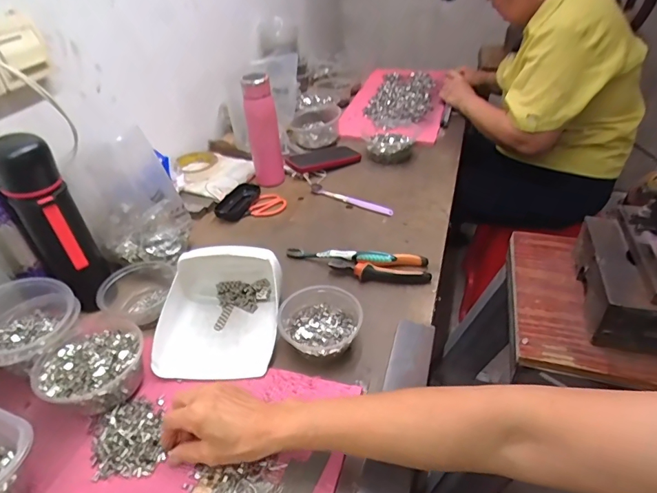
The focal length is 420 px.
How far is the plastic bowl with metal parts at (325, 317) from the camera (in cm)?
55.3
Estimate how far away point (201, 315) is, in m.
0.522
